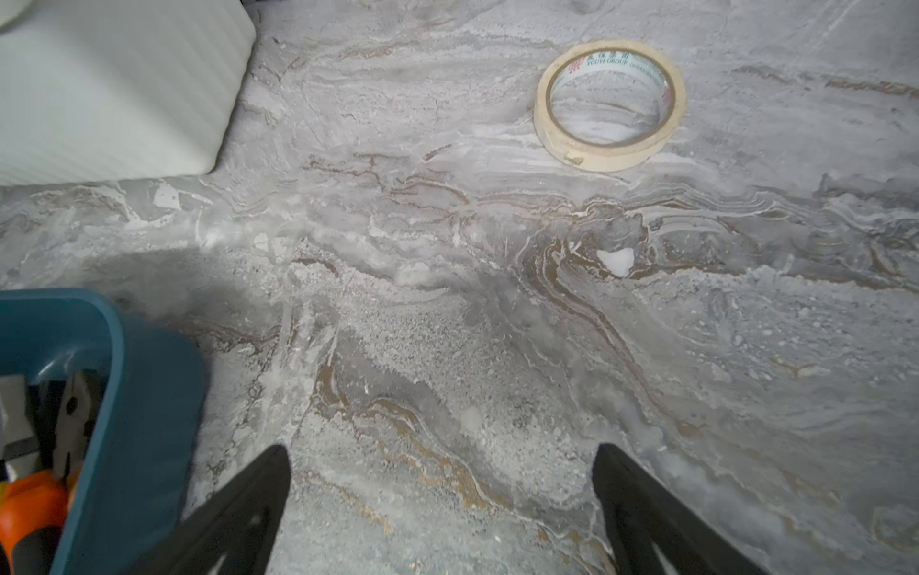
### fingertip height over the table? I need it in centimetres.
The drop is 9.3 centimeters.

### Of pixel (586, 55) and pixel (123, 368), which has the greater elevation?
It's pixel (123, 368).

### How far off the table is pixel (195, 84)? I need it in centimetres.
Its height is 4.4 centimeters.

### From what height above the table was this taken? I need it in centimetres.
The camera is at 19.9 centimeters.

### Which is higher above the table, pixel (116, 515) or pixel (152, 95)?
Pixel (152, 95) is higher.

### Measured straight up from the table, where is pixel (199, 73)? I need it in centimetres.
Its height is 4.4 centimeters.

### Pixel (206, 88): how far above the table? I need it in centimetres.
It's 3.6 centimeters up.

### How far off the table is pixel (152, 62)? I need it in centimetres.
It's 7.4 centimeters up.

